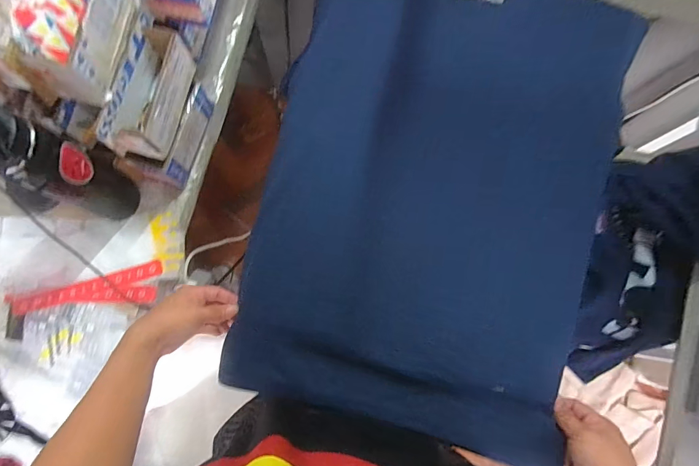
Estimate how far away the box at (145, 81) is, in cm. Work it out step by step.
Endpoints: (173, 30), (122, 157)
Physical span ≈ 19.1 cm
Span in the image = √((173 − 122)² + (157 − 30)²) = 137 px
Focal length ≈ 370 px
Depth = focal length × physical span / span in the image = 370 × 19.1 / 137 = 51.6 cm
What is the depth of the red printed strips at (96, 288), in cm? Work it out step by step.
Endpoints: (10, 310), (163, 273)
Physical span ≈ 26.4 cm
Span in the image = √((163 − 10)² + (310 − 273)²) = 157 px
Depth = focal length × physical span / span in the image = 370 × 26.4 / 157 = 62.2 cm
